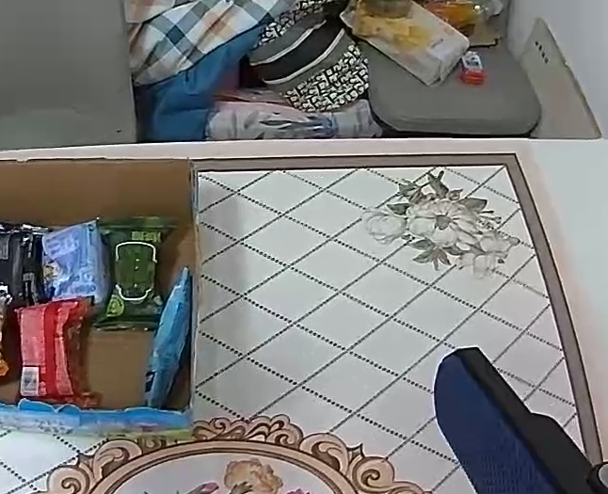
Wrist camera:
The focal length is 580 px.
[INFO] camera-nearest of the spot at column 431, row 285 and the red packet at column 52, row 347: the red packet at column 52, row 347
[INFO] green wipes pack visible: yes
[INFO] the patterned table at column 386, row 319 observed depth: 606 millimeters
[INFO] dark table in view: no
